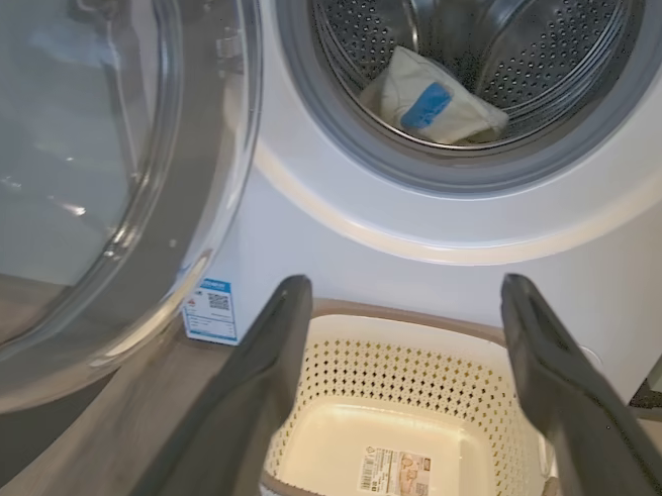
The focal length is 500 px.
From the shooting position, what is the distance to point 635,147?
15.64 inches

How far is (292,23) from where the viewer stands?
1.341ft

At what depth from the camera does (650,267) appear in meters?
0.450

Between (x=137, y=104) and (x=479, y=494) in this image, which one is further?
(x=479, y=494)

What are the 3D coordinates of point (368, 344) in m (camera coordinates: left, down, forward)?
(-0.046, 0.116, 0.596)

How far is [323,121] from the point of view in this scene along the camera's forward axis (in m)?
0.460

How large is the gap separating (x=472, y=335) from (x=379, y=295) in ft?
0.376

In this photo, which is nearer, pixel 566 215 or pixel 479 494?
pixel 566 215

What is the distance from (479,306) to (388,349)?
0.405ft

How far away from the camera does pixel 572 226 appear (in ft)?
1.497

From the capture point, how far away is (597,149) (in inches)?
16.13

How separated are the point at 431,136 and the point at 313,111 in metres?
0.178

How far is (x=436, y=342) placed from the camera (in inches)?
22.44

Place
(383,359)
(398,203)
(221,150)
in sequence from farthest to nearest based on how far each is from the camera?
1. (383,359)
2. (398,203)
3. (221,150)

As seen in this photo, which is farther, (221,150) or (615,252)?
(615,252)

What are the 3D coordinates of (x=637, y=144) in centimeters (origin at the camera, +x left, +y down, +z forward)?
(-26.8, -9.0, 39.5)

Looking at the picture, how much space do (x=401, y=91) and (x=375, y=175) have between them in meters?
0.163

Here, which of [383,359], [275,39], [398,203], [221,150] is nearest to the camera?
[221,150]

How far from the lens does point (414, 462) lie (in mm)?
576

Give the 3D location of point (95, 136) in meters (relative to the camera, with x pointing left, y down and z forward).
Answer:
(0.144, -0.069, 0.324)

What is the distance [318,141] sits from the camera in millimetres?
475

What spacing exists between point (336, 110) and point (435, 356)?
30.8 centimetres

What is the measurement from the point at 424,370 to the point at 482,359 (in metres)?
0.075
